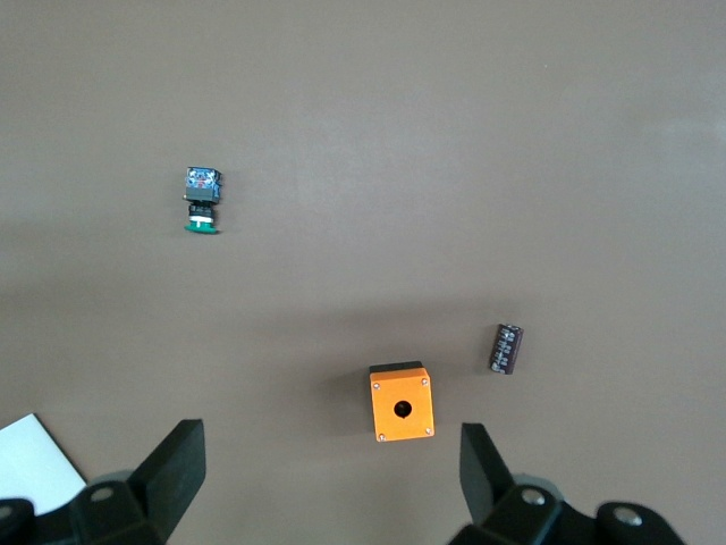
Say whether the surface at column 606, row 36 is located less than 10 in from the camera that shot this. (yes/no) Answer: No.
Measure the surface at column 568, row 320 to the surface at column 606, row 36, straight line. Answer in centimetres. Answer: 37.1
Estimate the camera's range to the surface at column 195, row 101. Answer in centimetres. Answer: 55.0
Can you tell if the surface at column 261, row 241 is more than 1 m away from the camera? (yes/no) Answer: No.
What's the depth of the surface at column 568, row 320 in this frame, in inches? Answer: 23.4
